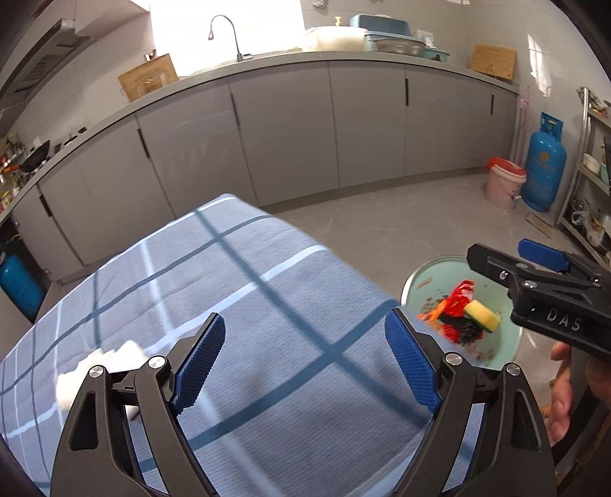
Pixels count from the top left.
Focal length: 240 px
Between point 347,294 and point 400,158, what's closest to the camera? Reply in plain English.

Of point 400,158 and point 347,294, the one nearer the lens is point 347,294.

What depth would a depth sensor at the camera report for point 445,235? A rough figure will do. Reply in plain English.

The scene depth at point 445,235 is 947 mm.

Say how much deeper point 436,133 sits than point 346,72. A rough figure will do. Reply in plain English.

Seen from the camera, point 436,133 lies further off than point 346,72 by about 275 mm.

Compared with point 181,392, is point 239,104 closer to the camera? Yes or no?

no

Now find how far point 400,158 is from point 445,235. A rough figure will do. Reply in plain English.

The direct distance between point 445,235 and point 400,158 works out to 497 mm.

